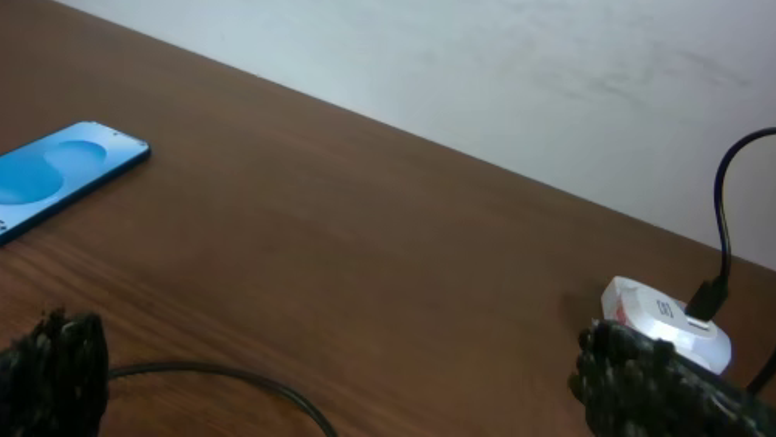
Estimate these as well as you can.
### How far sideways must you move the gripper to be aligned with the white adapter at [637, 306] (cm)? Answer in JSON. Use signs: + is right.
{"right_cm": 19.2}

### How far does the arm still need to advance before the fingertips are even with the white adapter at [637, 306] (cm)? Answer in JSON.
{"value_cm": 19.5}

